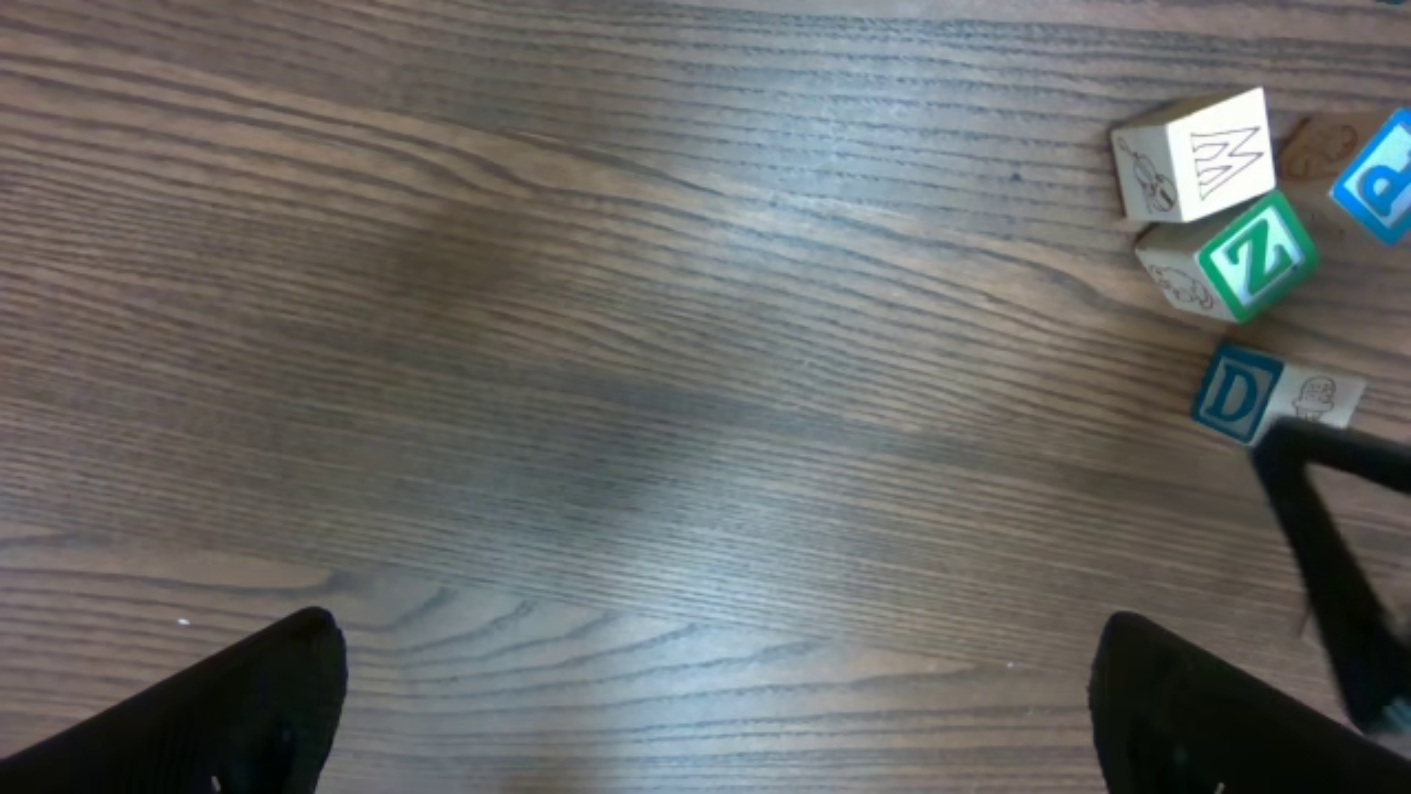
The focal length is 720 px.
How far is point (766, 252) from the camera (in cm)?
23.7
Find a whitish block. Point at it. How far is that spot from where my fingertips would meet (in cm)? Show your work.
Where the fingertips would meet: pixel (700, 652), depth ≈ 9.5 cm
Whitish block: pixel (1193, 153), depth ≈ 20.7 cm
Ahead = object depth − fingertip depth = 20.7 − 9.5 = 11.2 cm
Right of the fingertips ≈ 14.3 cm
Down from the fingertips ≈ -10.5 cm
Distance = √(ahead² + right² + down²) = √(11.2² + 14.3² + (-10.5)²) = 21.0 cm
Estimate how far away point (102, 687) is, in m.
0.268
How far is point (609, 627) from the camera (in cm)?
27.5
